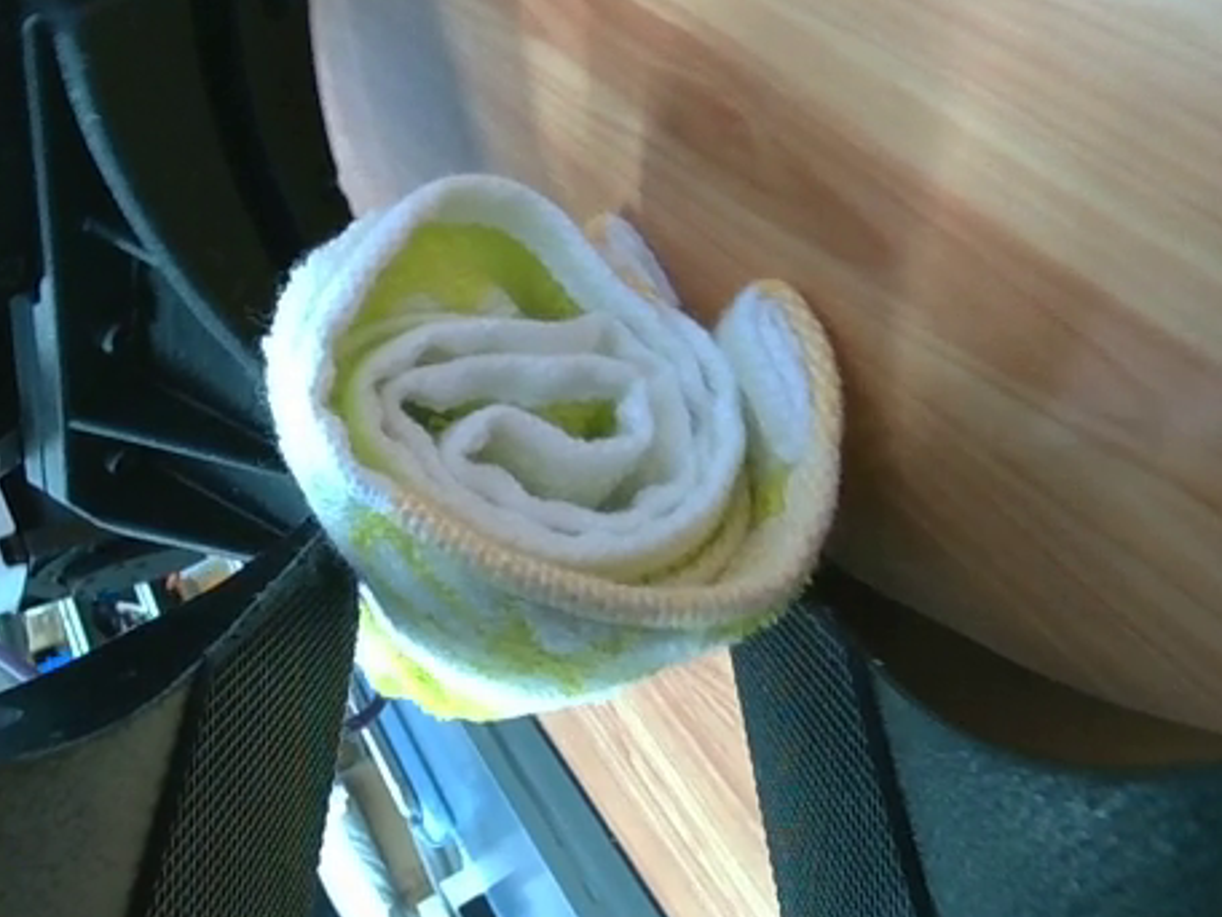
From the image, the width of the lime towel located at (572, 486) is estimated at 0.06 metres.
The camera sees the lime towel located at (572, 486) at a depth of 0.11 metres.
